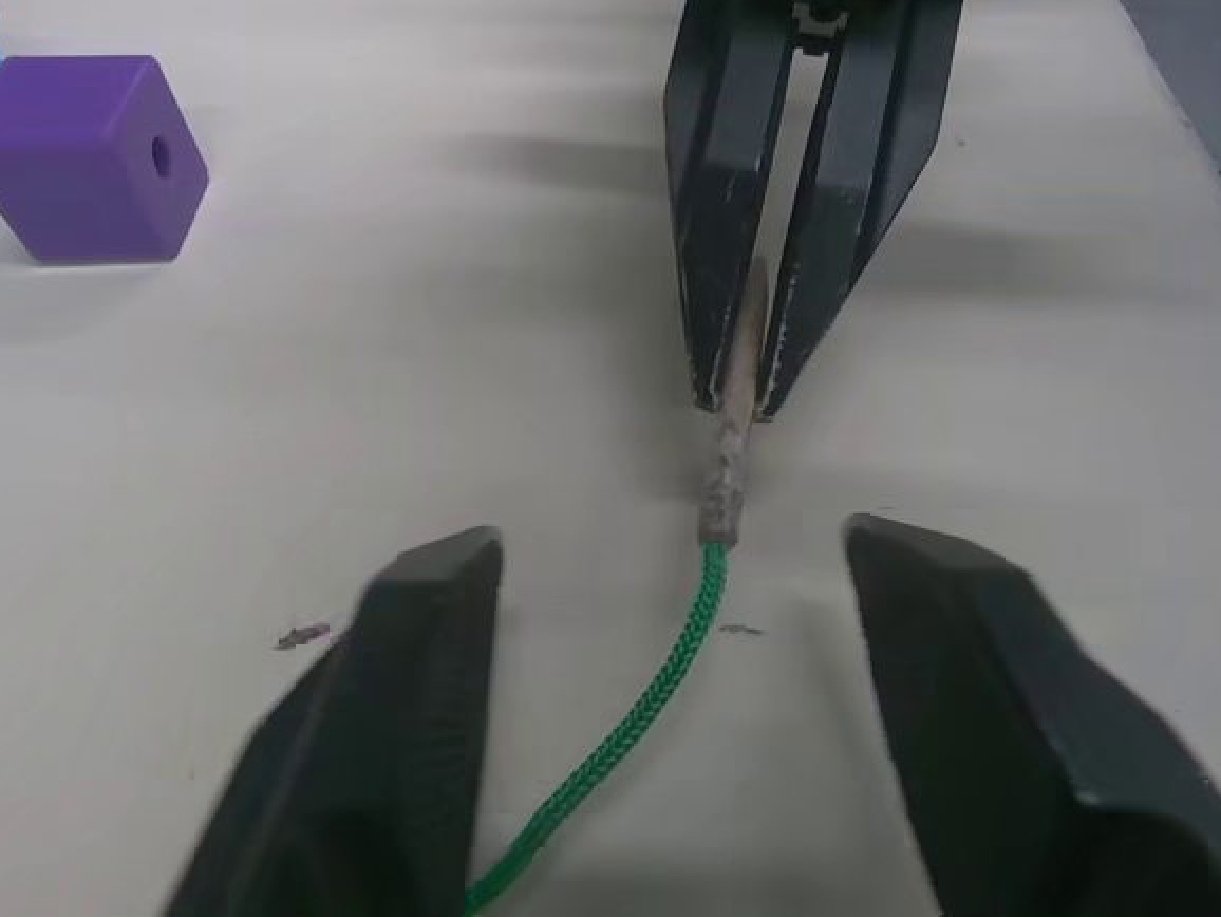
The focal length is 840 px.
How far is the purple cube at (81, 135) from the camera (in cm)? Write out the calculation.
Real size: about 3.9 cm
Edges: (81, 58), (81, 263)
Apparent size = 263 - 58 = 205 px
Depth = focal length * real size / apparent size = 840 * 3.9 / 205 = 16.0 cm
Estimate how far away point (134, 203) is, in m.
0.156
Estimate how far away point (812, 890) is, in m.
0.089
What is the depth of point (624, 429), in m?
0.129
